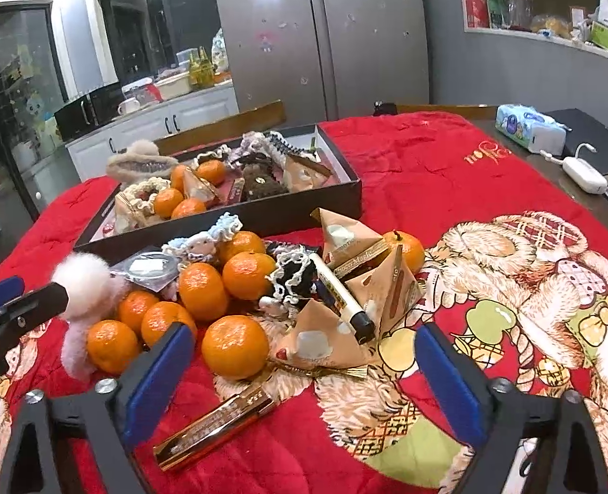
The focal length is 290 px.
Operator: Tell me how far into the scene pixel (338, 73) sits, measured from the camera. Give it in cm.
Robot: 108 centimeters
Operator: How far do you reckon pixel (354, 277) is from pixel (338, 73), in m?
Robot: 1.16 meters
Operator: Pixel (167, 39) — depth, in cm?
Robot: 149 centimeters
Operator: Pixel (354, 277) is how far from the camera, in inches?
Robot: 8 inches
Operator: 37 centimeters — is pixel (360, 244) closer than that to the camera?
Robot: Yes
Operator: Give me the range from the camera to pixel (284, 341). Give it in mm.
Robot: 161 millimeters
